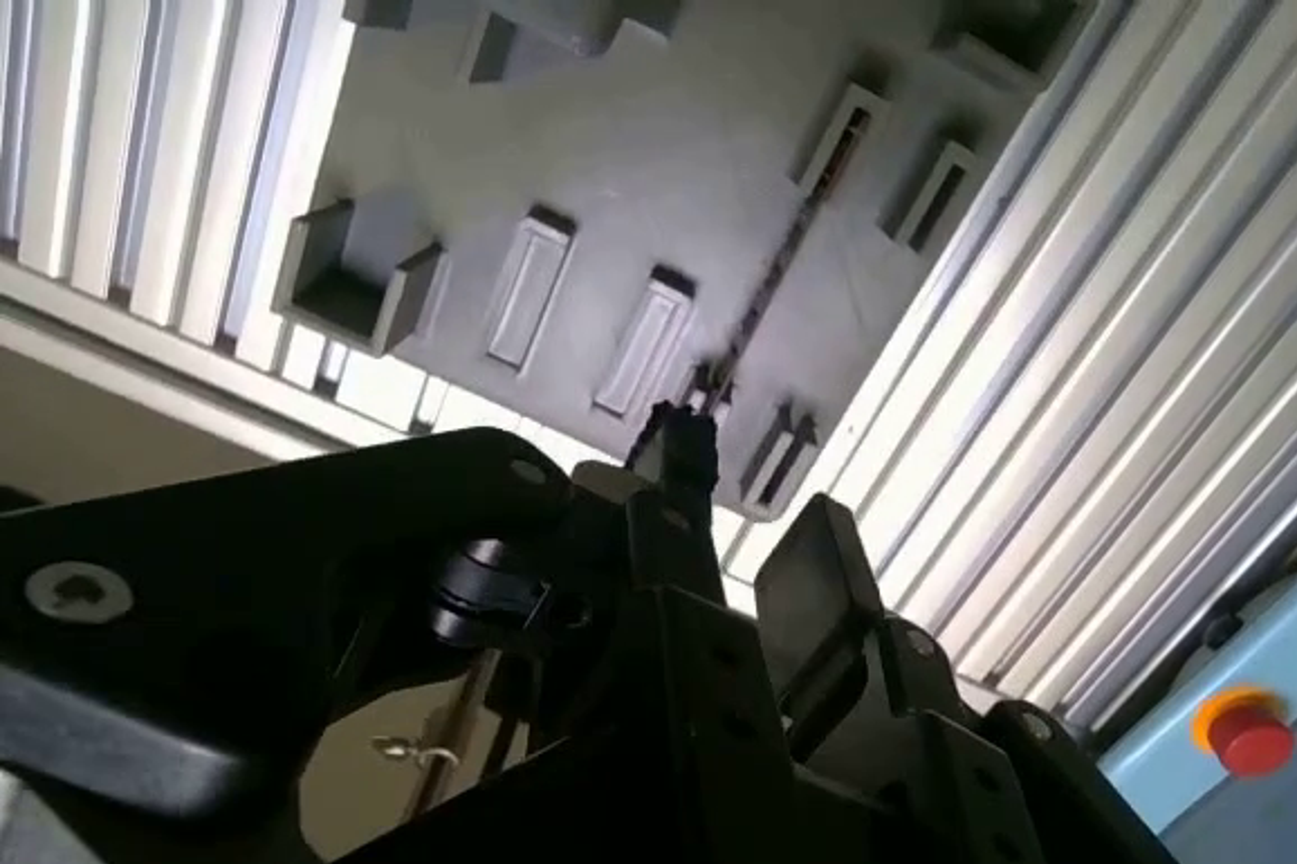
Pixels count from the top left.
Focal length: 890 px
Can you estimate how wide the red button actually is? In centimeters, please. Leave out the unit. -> 2.8
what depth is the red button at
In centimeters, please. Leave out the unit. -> 34.8
